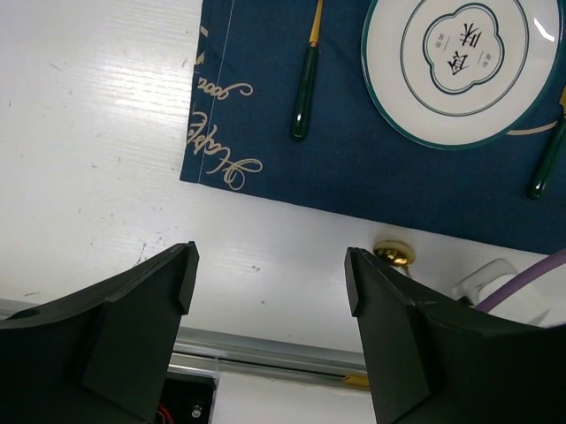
> Find: distance between gripper tips and the blue placemat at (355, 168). No need to be exact.
215 millimetres
> Give me the fingertip distance to the plate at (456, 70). No need to be exact.
282 millimetres
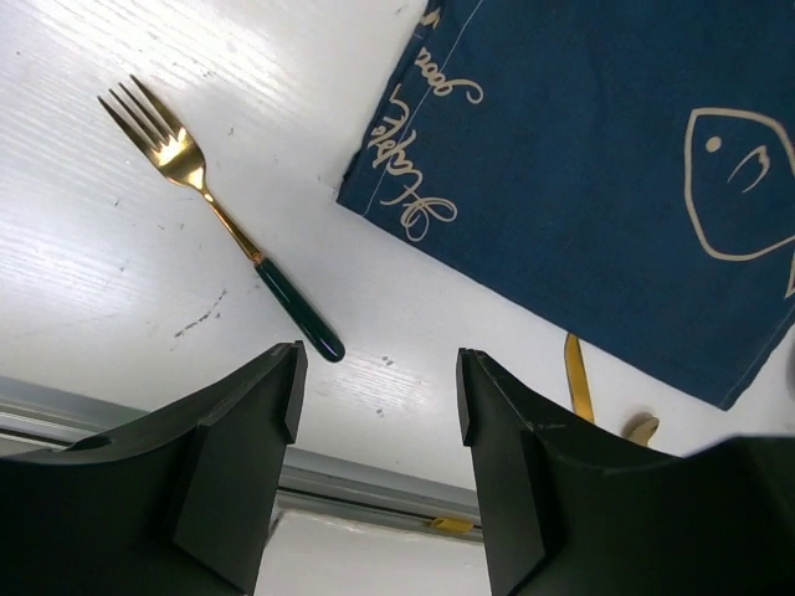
> Find: distance between gripper tips and the green-handled fork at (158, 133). No need to be exact.
178 millimetres
> Give me the fingertip distance to the blue placemat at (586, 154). No need to be exact.
250 millimetres
